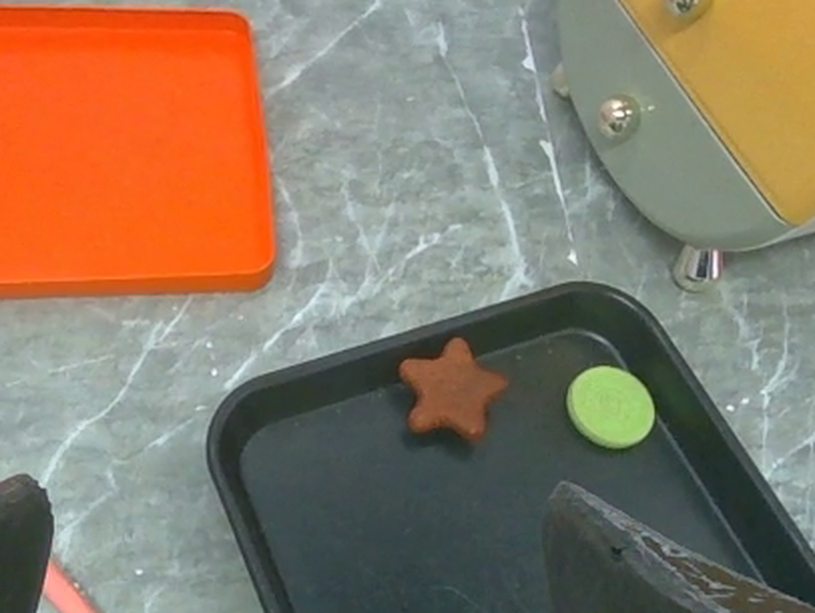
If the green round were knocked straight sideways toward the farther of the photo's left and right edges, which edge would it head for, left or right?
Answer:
left
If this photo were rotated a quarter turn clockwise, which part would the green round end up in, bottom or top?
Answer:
bottom
